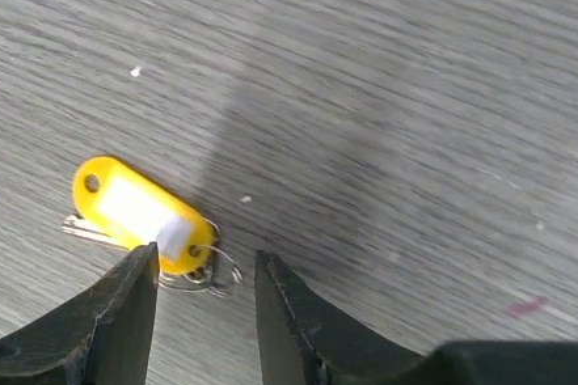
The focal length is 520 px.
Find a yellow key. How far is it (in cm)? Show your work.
Pixel: (134, 210)
Edge pixels: (76, 173), (206, 258)
Span in the image = √((206 - 76)² + (258 - 173)²) = 155 px
Physical span ≈ 4.9 cm
Depth = focal length × physical span / span in the image = 520 × 4.9 / 155 = 16.4 cm
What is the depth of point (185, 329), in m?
0.16
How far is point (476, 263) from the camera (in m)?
0.13
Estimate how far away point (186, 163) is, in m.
0.15
